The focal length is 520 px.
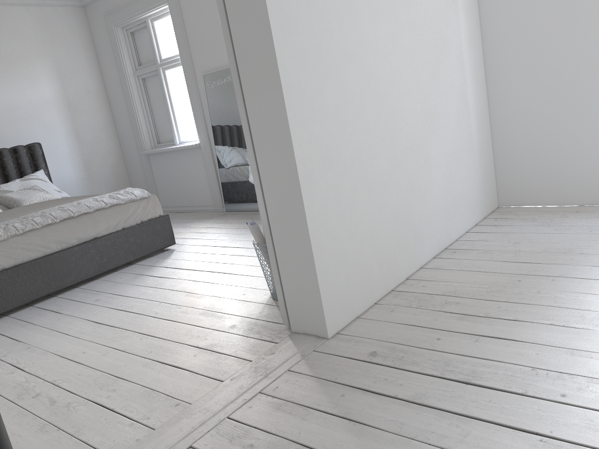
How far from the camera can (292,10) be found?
2.16 meters

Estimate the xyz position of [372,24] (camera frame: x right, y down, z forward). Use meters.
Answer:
(0.37, -1.01, 2.64)

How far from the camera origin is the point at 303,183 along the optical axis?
223 cm

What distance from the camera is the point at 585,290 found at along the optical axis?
2.37m

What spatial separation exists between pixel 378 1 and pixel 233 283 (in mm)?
1900

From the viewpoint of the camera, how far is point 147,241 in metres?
4.46

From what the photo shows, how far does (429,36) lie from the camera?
10.3 feet

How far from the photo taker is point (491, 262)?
2.92 meters

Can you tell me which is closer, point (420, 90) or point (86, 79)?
point (420, 90)

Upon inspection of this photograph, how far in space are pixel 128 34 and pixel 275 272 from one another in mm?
5101

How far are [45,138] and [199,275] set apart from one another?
3.76 meters

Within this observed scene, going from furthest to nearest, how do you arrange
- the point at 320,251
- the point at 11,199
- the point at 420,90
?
the point at 11,199, the point at 420,90, the point at 320,251

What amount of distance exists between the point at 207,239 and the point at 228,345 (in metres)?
2.39

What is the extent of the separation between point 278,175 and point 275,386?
0.88 m

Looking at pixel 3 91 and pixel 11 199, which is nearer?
pixel 11 199

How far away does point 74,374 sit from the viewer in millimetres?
2500

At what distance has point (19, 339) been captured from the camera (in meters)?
3.12

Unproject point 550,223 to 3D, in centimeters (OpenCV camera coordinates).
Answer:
(164, 1, 339)

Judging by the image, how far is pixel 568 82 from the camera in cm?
349

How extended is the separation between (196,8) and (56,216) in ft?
9.09

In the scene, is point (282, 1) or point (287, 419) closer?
point (287, 419)

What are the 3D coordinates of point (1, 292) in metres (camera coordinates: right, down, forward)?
(-2.05, 0.48, 3.58)

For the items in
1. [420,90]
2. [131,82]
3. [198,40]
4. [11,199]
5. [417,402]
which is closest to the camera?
[417,402]
